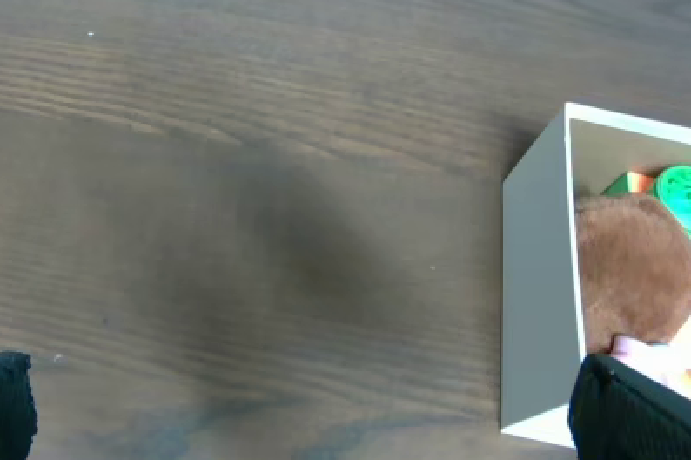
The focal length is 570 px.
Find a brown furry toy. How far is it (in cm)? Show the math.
Position in the image: (636, 253)
Opposite edges: (633, 193), (646, 342)
Size in the image = sqrt((646 - 633)^2 + (342 - 193)^2) = 150 px
Actual size ≈ 8.5 cm
Depth = focal length * actual size / size in the image = 570 * 8.5 / 150 = 32.3 cm
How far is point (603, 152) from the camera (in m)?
0.385
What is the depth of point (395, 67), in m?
0.499
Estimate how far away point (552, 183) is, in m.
0.342
